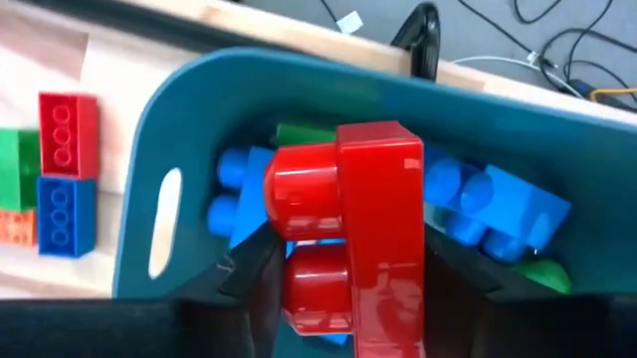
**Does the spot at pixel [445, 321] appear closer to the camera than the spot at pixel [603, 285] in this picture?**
yep

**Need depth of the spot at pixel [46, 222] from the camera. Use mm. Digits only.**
254

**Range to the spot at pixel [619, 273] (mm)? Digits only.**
185

